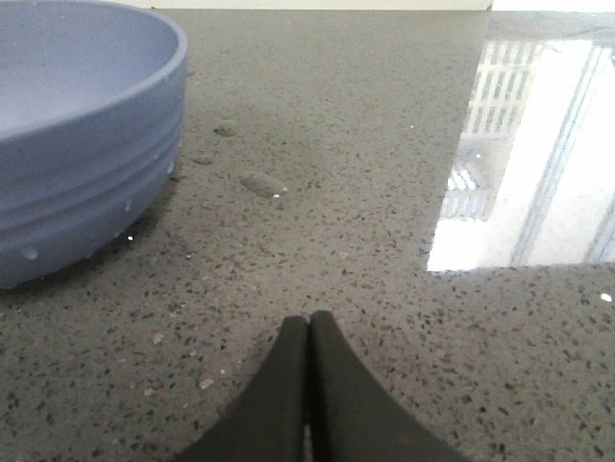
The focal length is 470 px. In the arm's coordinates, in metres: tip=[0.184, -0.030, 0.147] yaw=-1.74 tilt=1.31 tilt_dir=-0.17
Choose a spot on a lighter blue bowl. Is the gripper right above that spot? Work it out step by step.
Lighter blue bowl: at (92, 71)
Spot straight below the gripper: (313, 417)
Offset right in the picture ≈ -0.093 m
Offset up in the picture ≈ 0.131 m
Picture right, in the arm's axes = (cos(yaw), sin(yaw)) = (cos(-1.74), sin(-1.74)) = (-0.168, -0.986)
Picture up, in the arm's axes = (-sin(yaw), cos(yaw)) = (0.986, -0.168)
Move = offset right · picture right + offset up · picture up = -0.093 · (-0.168, -0.986) + 0.131 · (0.986, -0.168) = (0.145, 0.070) m
Target = tip + move = (0.184, -0.030) + (0.145, 0.070) = (0.329, 0.040) m
Distance to move = √(0.145² + 0.070²) = 0.161 m
Lined up (within 0.02 m)? 0.161 ≥ 0.02, so no
